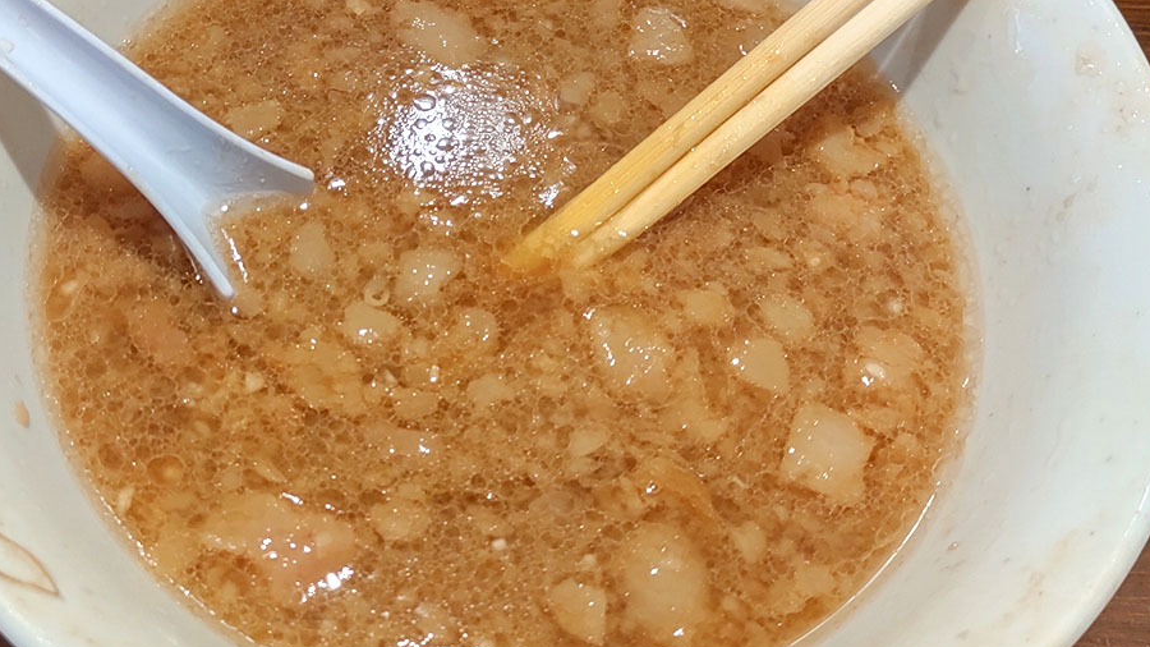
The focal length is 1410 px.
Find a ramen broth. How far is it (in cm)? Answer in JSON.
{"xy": [479, 376], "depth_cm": 23.1}
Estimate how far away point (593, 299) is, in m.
0.239
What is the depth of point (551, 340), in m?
0.236
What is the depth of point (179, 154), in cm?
22.9
